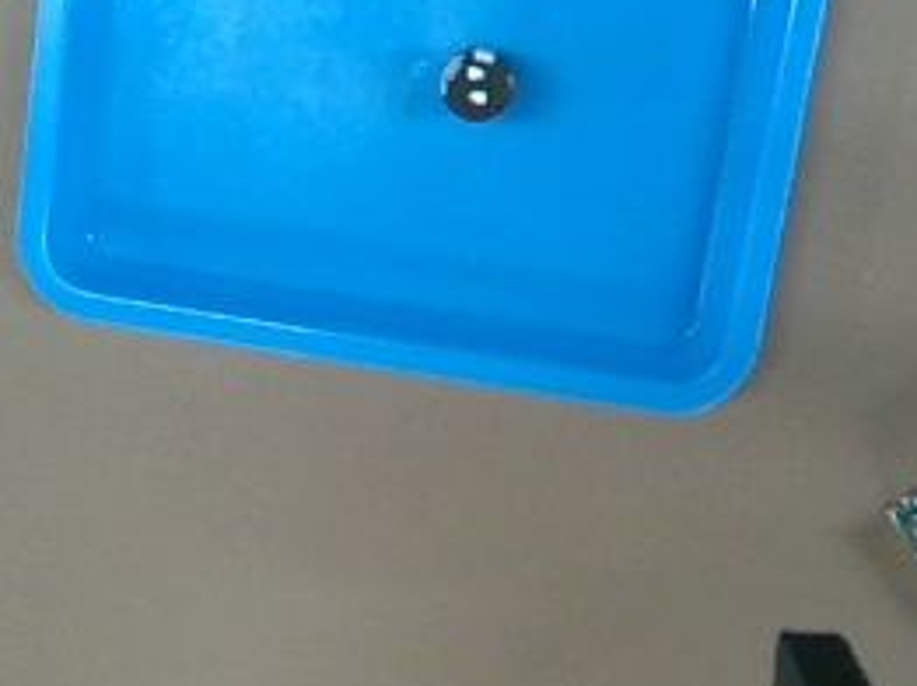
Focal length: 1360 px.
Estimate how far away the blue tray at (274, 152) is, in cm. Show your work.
Real span ≈ 33.4 cm
Opposite edges: (39, 2), (799, 122)
Span in the image = √((799 - 39)² + (122 - 2)²) = 769 px
Depth = focal length · real span / span in the image = 1360 · 33.4 / 769 = 59.1 cm
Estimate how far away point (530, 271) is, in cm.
62.7
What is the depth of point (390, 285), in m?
0.630
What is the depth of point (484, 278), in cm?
62.8
